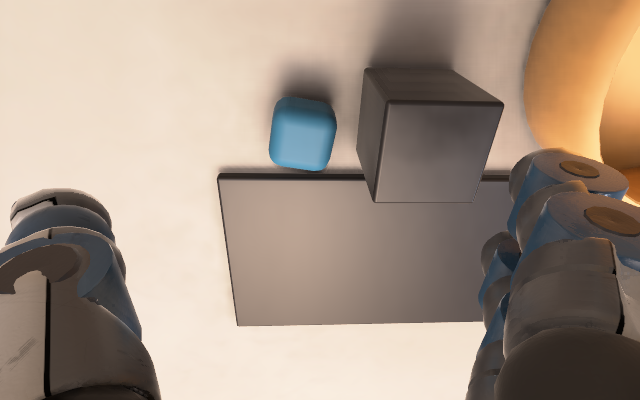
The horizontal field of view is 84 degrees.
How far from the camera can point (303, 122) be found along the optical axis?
17.7 cm

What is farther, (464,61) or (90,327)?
(464,61)

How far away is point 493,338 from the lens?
0.297 feet

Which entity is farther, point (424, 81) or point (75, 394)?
point (424, 81)

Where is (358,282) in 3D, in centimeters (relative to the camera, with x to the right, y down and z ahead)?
(2.9, 6.3, 27.0)

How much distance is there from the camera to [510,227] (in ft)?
0.333

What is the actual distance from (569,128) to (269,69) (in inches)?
5.97

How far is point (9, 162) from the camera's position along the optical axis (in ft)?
0.694

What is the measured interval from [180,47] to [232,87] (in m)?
0.031

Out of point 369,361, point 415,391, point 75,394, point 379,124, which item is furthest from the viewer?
point 415,391

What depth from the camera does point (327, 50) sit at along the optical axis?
187mm

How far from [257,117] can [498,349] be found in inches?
6.54

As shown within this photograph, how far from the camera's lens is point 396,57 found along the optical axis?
191 mm

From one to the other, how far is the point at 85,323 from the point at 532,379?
7.0 centimetres

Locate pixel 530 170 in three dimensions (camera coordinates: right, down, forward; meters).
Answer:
(0.055, -0.008, 0.094)

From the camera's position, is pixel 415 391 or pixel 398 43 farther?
pixel 415 391

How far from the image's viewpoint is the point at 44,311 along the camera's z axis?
0.062 metres

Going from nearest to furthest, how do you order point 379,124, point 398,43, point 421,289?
point 379,124 → point 398,43 → point 421,289

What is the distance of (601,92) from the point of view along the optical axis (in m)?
0.150

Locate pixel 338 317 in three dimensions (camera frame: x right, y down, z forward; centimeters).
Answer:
(1.5, 9.6, 29.1)

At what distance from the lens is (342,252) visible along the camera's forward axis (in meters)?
0.253

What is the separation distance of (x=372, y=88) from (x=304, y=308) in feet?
0.602

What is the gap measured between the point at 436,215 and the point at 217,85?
15.9cm
